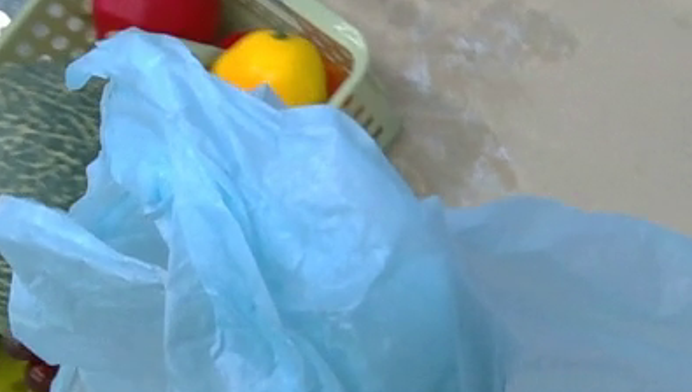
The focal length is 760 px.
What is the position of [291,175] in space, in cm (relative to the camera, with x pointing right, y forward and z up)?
(-0.7, 9.9, 0.3)

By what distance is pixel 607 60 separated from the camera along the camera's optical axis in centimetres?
39.6

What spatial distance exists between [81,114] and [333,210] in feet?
0.698

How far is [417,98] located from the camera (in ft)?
1.417

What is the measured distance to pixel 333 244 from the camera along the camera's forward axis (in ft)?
0.301

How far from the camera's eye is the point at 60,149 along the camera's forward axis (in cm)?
27.3

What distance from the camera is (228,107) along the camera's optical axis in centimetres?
10.8

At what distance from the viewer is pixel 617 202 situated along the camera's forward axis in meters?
0.373

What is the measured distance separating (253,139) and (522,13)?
35.1 cm

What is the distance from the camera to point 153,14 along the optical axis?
1.382ft

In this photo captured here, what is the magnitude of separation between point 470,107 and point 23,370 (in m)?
0.278

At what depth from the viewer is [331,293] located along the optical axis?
8.8 centimetres

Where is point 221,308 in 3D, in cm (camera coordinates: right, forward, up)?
(-1.5, 9.2, -1.3)

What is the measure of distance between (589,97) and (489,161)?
6.2 cm

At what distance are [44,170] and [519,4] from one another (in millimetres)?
273

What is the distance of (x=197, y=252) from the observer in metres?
0.095

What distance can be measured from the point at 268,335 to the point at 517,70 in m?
0.352

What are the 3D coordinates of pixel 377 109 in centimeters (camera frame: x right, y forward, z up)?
(1.7, 39.1, 4.4)
